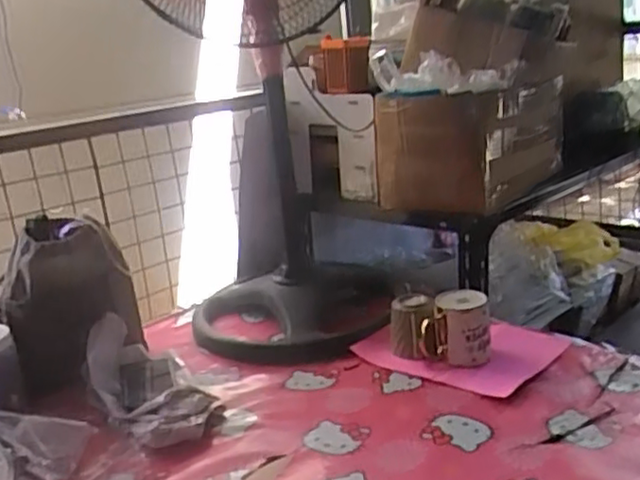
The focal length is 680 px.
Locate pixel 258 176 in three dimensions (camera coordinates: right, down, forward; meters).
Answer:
(-0.133, -0.138, 1.466)

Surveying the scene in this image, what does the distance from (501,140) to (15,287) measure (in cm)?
82.8

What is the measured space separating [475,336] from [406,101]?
1.418 feet

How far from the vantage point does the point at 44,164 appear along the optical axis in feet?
3.861

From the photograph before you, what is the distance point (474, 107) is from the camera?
1.141 meters

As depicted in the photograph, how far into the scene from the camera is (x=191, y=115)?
1352 millimetres

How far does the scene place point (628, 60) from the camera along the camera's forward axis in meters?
1.683

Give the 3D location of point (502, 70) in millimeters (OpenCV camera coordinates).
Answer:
(316, -294, 1177)

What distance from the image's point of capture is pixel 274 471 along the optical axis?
81.0 centimetres

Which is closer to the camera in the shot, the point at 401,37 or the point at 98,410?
the point at 98,410

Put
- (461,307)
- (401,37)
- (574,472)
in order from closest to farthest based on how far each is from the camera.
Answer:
(574,472), (461,307), (401,37)

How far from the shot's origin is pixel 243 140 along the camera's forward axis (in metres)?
1.427

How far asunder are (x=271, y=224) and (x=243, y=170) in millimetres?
159

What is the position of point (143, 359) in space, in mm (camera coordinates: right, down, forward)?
(-287, 194, 1102)

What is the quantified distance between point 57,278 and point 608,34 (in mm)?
1331

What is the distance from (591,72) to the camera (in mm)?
1648

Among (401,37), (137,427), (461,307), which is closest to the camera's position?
(137,427)

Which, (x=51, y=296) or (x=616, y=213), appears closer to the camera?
(x=51, y=296)

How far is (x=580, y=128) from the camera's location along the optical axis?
4.839ft

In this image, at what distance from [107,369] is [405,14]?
101.1 cm

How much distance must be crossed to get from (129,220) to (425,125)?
22.83 inches

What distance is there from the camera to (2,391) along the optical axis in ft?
3.138

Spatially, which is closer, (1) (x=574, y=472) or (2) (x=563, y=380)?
(1) (x=574, y=472)
